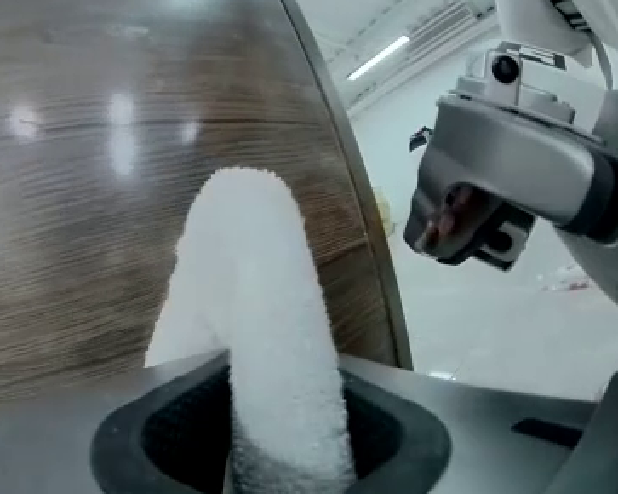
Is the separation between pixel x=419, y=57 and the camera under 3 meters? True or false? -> False.
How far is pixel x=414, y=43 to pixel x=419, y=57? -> 0.39 meters.
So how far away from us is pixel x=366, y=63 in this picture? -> 4.35 meters.
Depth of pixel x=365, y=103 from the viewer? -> 5.91 meters.
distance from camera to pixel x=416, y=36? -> 4.05 meters.
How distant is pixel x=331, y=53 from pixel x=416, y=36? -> 1.82 meters.
